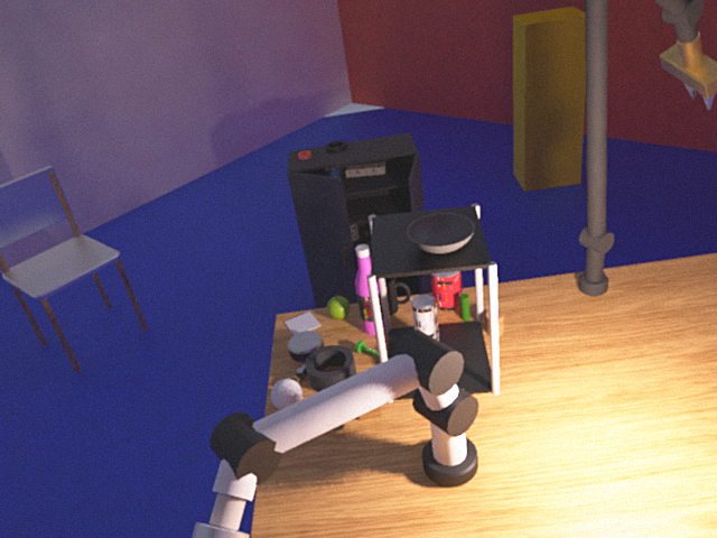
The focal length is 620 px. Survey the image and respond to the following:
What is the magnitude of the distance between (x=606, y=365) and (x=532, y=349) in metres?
0.158

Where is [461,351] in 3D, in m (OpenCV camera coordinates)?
(0.233, 0.187, 1.408)

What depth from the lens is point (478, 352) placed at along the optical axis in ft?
4.581

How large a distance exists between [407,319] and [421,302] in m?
0.196

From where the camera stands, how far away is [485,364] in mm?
1359

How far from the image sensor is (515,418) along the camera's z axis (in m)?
1.229

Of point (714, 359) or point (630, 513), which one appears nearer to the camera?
point (630, 513)

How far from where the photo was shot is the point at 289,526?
109.2cm

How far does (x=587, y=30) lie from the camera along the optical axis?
3.914 ft

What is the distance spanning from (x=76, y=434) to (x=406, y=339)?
85.64 inches

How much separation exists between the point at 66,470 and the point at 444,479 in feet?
6.426

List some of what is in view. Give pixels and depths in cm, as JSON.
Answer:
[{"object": "tile", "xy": [303, 323], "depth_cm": 159.1}, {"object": "can", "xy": [426, 315], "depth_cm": 135.2}, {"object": "bowl", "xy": [440, 232], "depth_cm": 123.9}]

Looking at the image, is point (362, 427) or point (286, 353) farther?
point (286, 353)

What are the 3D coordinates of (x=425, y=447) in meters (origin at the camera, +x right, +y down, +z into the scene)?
(0.124, 0.332, 1.154)

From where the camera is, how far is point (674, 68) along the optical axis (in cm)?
142.1

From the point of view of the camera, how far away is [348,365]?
135.8cm

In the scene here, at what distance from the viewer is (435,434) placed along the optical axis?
3.556 ft

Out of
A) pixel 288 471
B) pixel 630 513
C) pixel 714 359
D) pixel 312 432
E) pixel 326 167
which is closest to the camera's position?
pixel 312 432
